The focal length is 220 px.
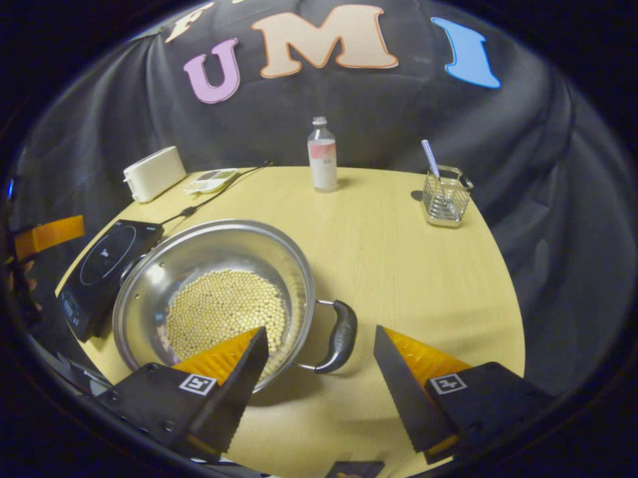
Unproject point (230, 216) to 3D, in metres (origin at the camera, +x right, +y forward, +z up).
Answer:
(-0.193, 0.432, 0.057)

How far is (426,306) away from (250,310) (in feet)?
0.74

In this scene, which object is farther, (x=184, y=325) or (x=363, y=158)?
(x=363, y=158)

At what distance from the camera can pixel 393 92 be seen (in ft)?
1.31

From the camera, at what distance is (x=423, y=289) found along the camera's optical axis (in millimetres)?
263

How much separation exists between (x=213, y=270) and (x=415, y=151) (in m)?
0.59

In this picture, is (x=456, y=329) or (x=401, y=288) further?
(x=401, y=288)

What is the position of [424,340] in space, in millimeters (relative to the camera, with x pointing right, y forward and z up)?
(125, 203, -137)

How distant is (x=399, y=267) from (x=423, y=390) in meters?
0.25

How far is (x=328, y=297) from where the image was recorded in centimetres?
26.7

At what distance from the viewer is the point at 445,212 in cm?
34.4

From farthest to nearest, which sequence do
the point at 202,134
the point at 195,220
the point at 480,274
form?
the point at 202,134 → the point at 195,220 → the point at 480,274

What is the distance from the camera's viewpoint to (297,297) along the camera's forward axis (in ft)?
0.72

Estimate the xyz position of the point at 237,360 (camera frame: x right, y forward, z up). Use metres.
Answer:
(-0.044, 0.090, -0.073)

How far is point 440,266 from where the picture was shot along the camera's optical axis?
29.0 centimetres

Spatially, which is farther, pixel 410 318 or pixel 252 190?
pixel 252 190

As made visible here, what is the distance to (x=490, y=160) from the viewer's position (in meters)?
0.43

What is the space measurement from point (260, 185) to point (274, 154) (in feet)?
0.57

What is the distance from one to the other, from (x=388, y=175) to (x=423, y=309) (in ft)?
1.45

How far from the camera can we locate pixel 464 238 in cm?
33.2

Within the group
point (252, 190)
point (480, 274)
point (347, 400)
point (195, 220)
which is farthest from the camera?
point (252, 190)

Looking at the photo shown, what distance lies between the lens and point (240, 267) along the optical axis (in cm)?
28.7

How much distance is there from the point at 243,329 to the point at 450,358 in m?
0.22
